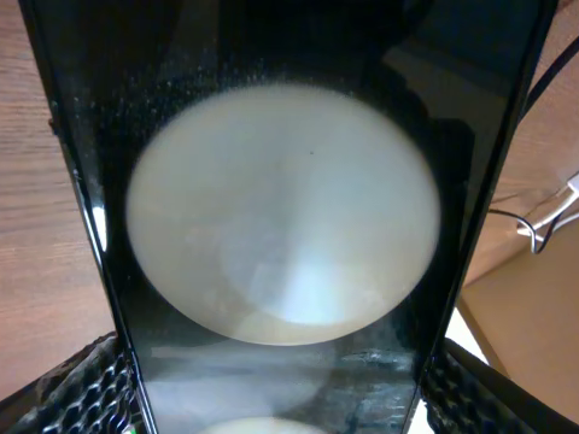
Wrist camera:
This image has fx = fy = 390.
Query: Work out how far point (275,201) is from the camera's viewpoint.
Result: The camera is 6.9cm from point (275,201).
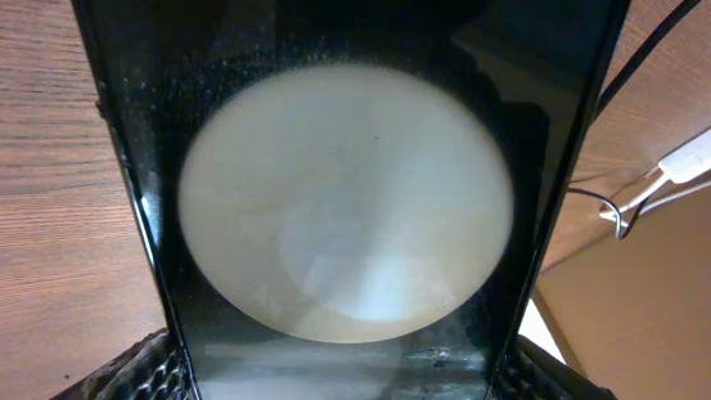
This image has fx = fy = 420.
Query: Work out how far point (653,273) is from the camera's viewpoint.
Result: The camera is 80.0cm from point (653,273).
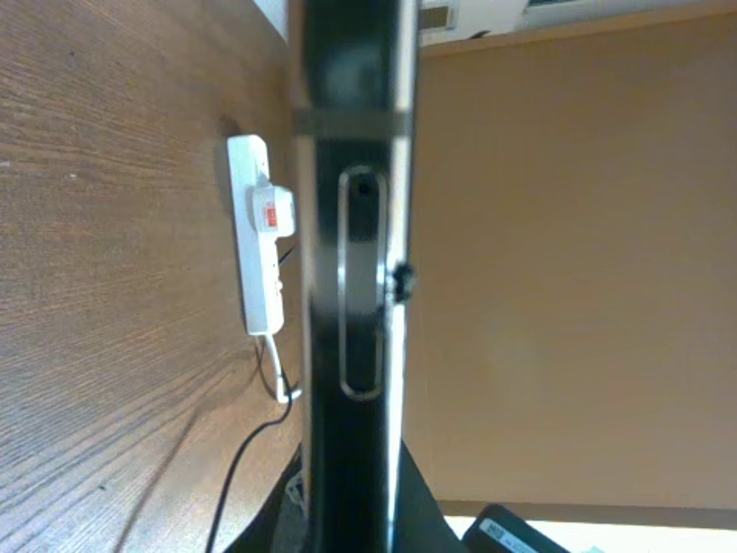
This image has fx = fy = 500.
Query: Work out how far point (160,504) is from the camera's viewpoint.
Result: The camera is 33.2cm from point (160,504).
